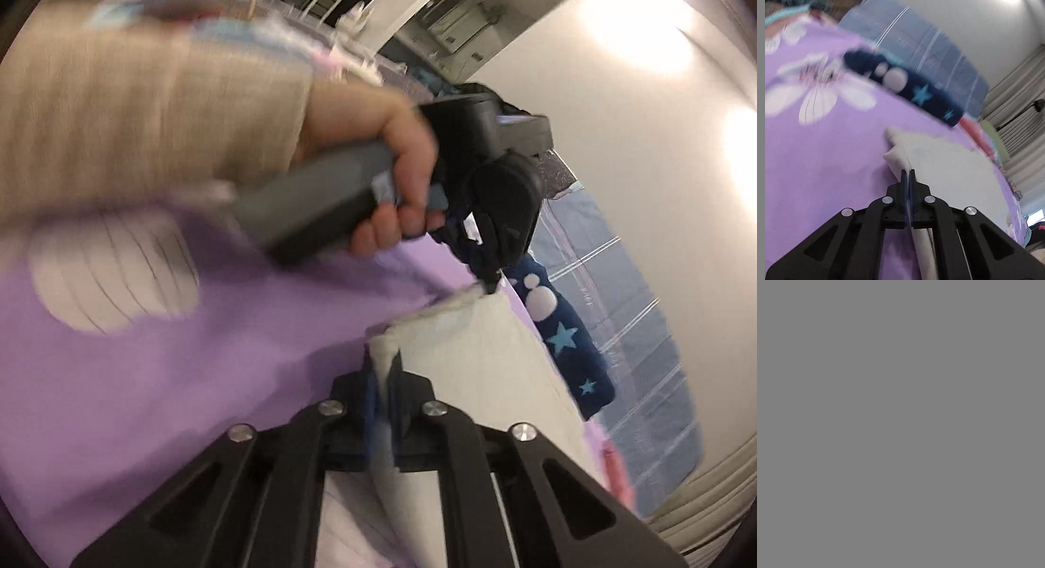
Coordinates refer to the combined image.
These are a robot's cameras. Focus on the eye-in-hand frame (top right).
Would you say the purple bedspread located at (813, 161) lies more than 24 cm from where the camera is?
No.
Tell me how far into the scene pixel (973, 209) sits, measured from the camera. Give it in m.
0.061 m.
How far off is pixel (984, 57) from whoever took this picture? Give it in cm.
107.5 cm.
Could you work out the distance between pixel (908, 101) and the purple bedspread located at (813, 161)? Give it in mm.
284 mm.
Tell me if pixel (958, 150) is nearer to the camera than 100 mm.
No.
